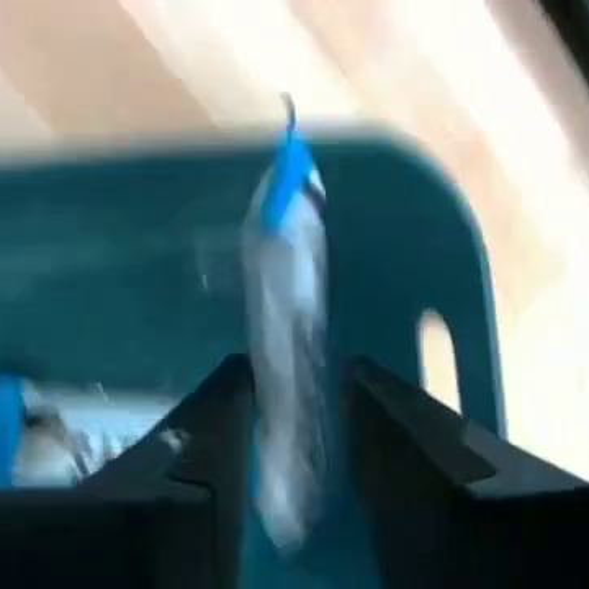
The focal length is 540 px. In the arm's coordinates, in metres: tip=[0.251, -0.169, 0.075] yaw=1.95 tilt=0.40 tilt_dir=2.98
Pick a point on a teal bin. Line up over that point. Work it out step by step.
Teal bin: at (84, 244)
Spot straight below the gripper: (308, 382)
Gap right in the picture ≈ -0.051 m
Gap up in the picture ≈ 0.032 m
Picture right, in the arm's axes = (cos(yaw), sin(yaw)) = (cos(1.95), sin(1.95)) = (-0.370, 0.929)
Picture up, in the arm's axes = (-sin(yaw), cos(yaw)) = (-0.929, -0.370)
Move = gap right × picture right + gap up × picture up = -0.051 × (-0.370, 0.929) + 0.032 × (-0.929, -0.370) = (-0.011, -0.059) m
Goal = tip + move = (0.251, -0.169) + (-0.011, -0.059) = (0.240, -0.228) m
Distance to move = √((-0.011)² + (-0.059)²) = 0.060 m
Already lined up (within 0.02 m)? 0.060 ≥ 0.02, so no
